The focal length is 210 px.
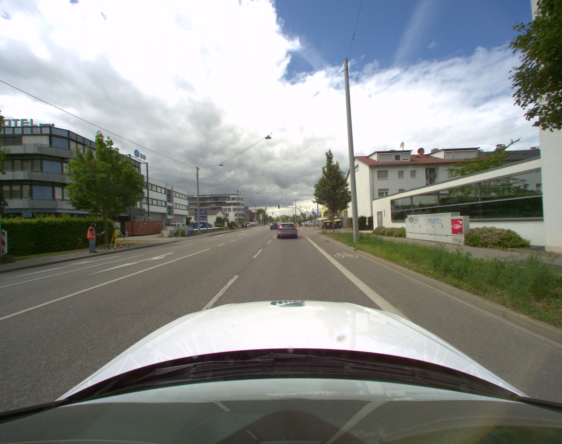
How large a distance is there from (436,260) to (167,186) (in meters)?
66.5

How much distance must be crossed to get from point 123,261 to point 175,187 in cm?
6185

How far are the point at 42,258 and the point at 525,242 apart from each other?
22.3m

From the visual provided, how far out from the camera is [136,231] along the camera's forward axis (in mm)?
34557

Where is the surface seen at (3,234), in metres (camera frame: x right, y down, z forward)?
(-16.21, 0.78, 12.13)

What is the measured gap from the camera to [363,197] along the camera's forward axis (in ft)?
110

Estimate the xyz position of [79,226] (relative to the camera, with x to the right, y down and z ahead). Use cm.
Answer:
(-1541, 44, 1581)

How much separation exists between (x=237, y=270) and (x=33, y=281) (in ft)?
18.6

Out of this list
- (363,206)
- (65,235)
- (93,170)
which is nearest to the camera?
(65,235)

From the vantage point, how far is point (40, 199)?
2629cm

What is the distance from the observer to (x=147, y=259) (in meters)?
9.13

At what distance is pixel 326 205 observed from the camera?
867 inches

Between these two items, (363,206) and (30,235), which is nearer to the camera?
(30,235)

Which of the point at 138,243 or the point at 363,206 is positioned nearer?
the point at 138,243

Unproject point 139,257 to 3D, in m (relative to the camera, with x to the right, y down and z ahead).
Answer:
(-6.91, 1.71, 10.00)

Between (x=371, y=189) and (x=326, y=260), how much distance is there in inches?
1028

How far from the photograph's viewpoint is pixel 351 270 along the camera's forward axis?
6.28 m

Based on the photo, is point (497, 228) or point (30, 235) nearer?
point (497, 228)

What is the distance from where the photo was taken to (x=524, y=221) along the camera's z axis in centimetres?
939

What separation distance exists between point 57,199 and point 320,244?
34.9 m

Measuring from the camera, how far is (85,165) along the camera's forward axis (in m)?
15.7

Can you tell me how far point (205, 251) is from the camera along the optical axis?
11141mm

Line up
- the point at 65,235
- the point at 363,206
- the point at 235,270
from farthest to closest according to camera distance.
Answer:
the point at 363,206 → the point at 65,235 → the point at 235,270
